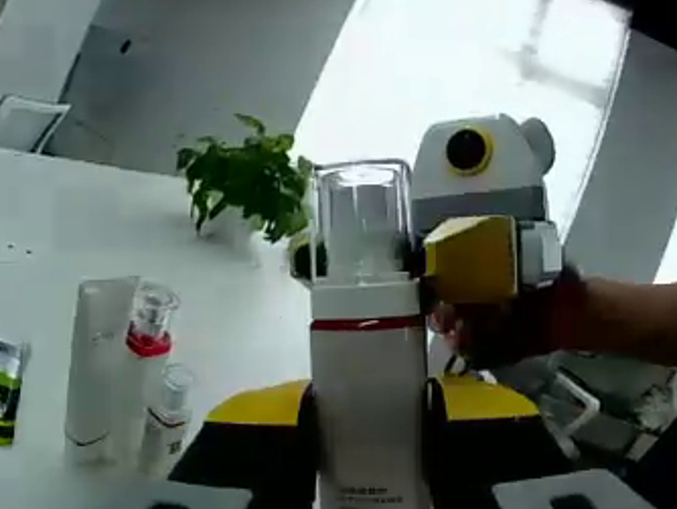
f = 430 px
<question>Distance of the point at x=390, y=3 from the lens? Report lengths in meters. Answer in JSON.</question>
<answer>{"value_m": 2.49}</answer>
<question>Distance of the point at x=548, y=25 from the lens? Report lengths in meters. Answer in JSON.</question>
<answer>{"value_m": 2.20}</answer>
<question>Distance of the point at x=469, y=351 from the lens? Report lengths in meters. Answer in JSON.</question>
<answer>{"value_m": 0.22}</answer>
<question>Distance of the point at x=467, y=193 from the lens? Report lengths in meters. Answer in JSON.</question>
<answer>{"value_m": 0.22}</answer>
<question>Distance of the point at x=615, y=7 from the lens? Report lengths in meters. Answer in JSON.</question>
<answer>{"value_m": 2.02}</answer>
